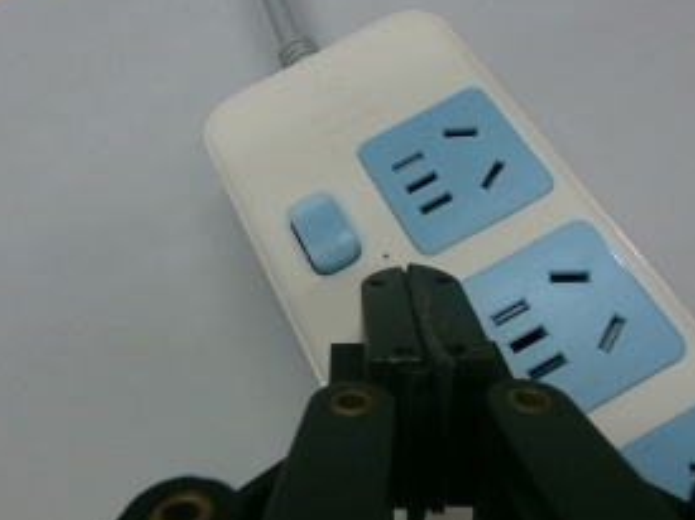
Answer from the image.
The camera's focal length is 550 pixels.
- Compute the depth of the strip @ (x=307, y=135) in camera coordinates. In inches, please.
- 5.3 inches
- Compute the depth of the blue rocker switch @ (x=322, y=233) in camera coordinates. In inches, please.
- 4.8 inches
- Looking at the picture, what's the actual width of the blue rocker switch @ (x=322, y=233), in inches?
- 0.5 inches
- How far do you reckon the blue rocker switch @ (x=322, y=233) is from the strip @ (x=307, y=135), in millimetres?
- 29 millimetres
